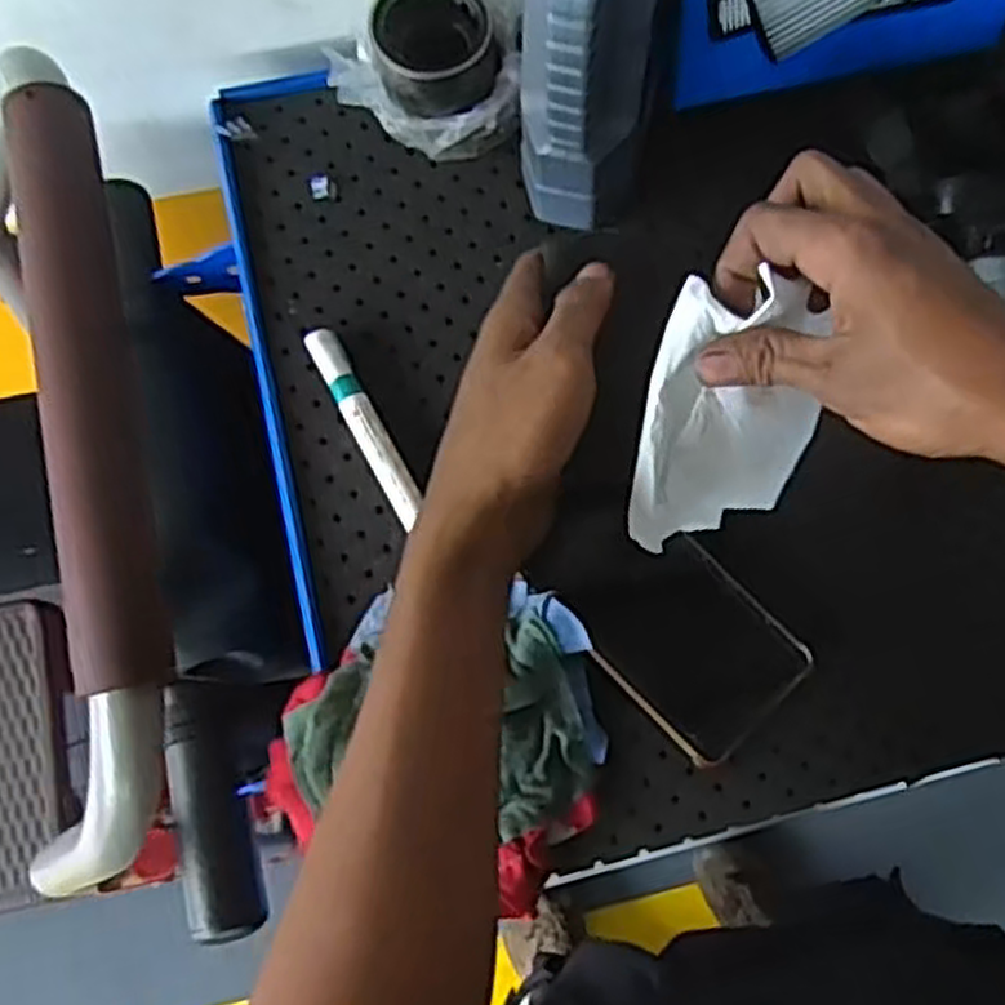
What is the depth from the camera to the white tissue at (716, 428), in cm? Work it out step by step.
Opposite edges: (761, 266), (717, 528)
Actual size across the view ≈ 11.9 cm
Size in the image = √((761 − 717)² + (528 − 266)²) = 266 px
Focal length ≈ 1030 px
Depth = focal length × actual size / size in the image = 1030 × 11.9 / 266 = 46.1 cm
